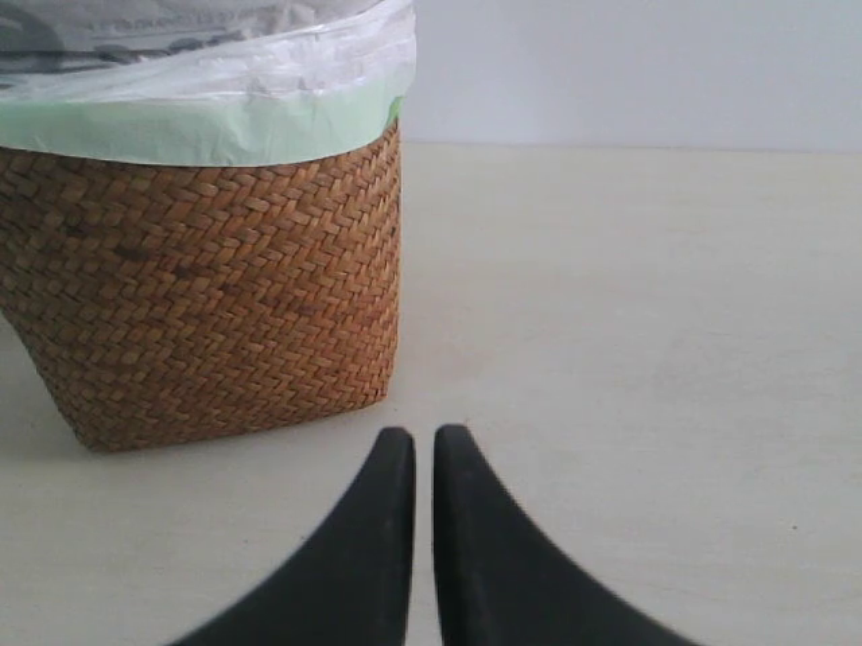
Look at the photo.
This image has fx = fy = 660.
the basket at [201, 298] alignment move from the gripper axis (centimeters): left: 9.3 / down: 2.6
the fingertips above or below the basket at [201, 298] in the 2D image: below
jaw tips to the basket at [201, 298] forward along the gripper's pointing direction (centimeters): 15.9
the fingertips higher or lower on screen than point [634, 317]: lower
